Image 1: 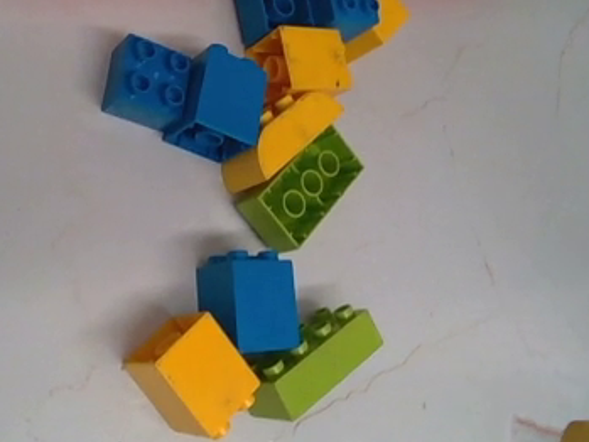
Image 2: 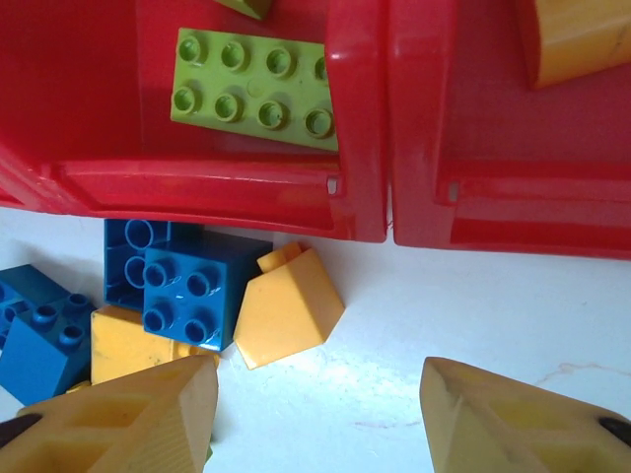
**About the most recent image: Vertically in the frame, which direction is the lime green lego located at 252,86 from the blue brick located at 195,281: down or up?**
up

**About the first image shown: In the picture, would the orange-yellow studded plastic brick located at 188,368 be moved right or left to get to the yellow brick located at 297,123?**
right

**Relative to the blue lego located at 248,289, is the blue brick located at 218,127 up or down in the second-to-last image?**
up

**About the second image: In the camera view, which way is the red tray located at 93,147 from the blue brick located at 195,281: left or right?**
left

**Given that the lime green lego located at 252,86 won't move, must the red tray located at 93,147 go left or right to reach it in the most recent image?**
right

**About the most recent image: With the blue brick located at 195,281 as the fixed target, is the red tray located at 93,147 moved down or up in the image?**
down

